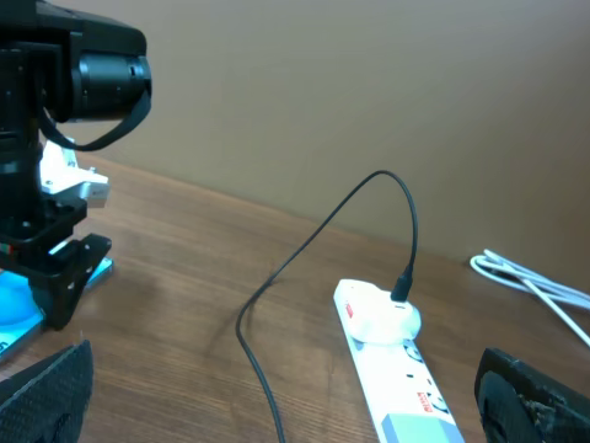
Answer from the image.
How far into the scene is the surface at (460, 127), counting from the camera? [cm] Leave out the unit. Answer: 58.6
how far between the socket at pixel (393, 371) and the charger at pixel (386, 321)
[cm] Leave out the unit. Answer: 4.2
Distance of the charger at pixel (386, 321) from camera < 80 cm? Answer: yep
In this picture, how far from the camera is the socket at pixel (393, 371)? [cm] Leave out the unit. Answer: 34.8
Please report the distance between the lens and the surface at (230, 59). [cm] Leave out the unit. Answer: 56.2
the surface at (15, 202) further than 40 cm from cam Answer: nope
